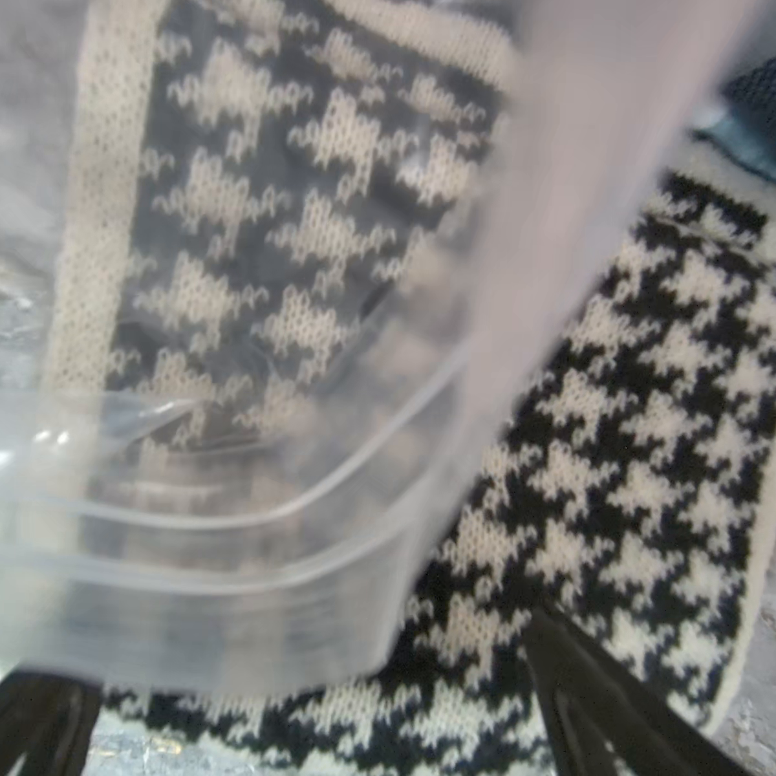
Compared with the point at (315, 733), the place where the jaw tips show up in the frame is higher.
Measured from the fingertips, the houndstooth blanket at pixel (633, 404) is 124 mm away.
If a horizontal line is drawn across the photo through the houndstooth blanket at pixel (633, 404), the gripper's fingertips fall below it.
